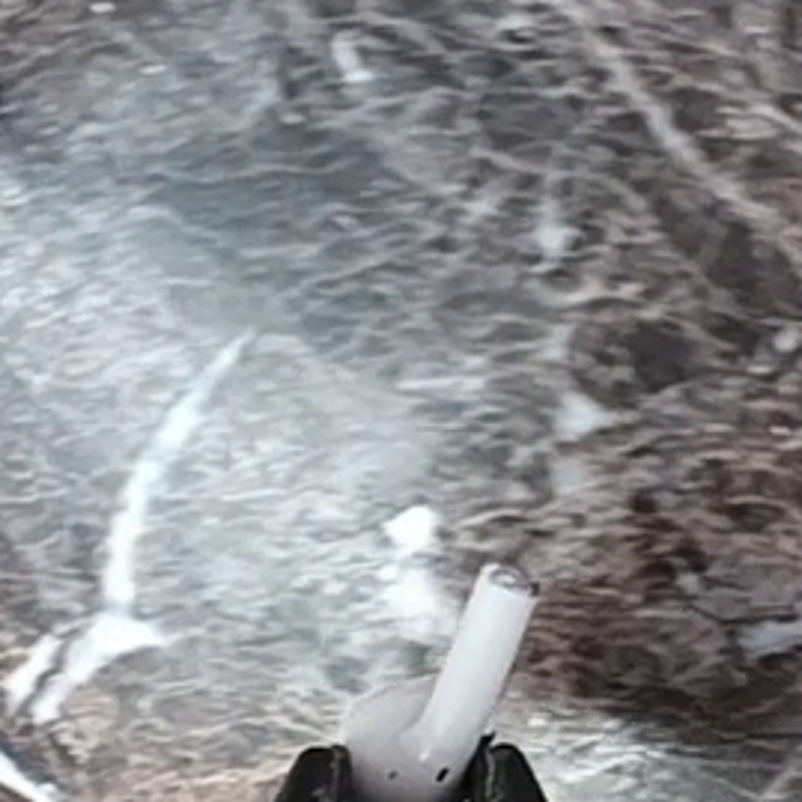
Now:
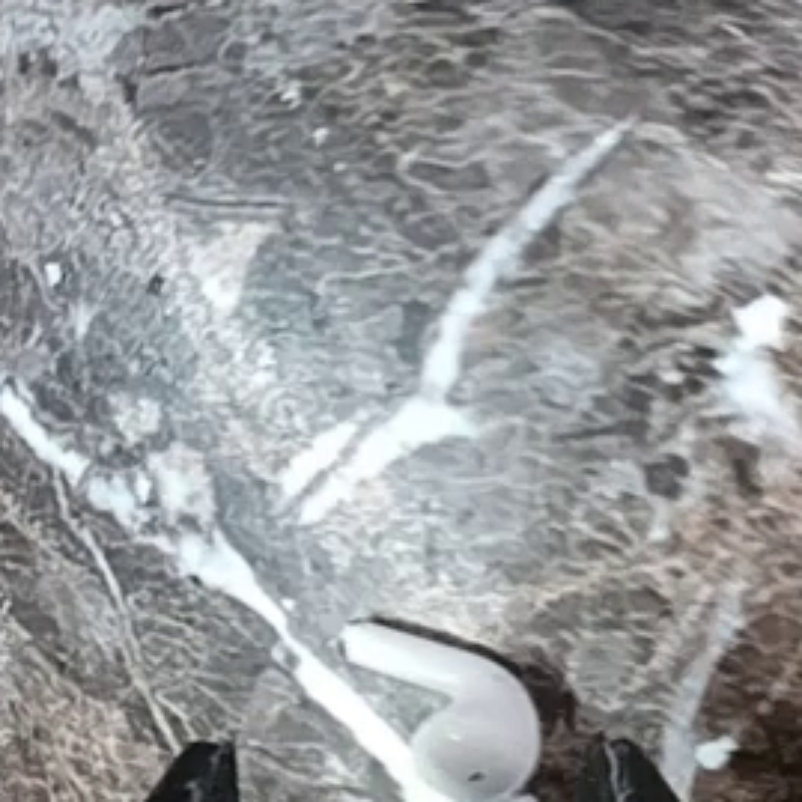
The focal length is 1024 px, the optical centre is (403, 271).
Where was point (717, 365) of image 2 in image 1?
[375, 574]
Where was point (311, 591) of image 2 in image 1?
[64, 777]
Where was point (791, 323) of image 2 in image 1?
[442, 531]
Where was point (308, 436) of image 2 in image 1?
[20, 648]
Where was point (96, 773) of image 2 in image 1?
out of view
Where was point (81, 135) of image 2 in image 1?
out of view
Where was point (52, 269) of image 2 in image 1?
out of view
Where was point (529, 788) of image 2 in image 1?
out of view
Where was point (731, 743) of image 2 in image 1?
out of view
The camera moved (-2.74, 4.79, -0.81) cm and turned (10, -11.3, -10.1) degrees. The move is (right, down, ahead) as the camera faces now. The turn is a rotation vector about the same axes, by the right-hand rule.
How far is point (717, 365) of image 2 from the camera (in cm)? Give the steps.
Match in image 1: (375, 574)
Lens distortion: too large to triangulate
Depth by eye ≈ 12.3 cm
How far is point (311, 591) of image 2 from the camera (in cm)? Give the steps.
Match in image 1: (64, 777)
Lens distortion: too large to triangulate
Depth by eye ≈ 14.1 cm
